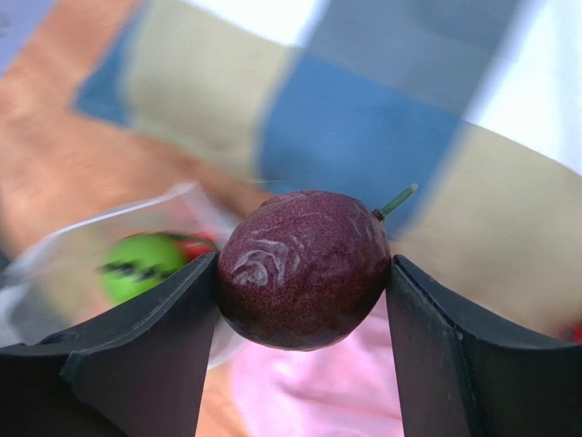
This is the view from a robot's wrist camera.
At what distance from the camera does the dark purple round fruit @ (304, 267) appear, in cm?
Maybe 11.9 cm.
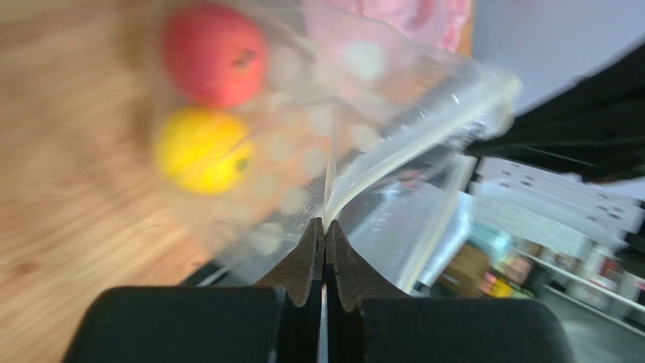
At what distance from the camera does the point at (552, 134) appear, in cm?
Maybe 19.6 cm.
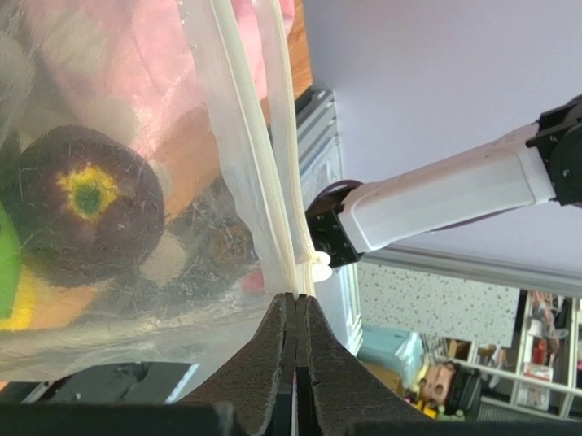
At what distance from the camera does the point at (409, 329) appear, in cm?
Maybe 301.7 cm.
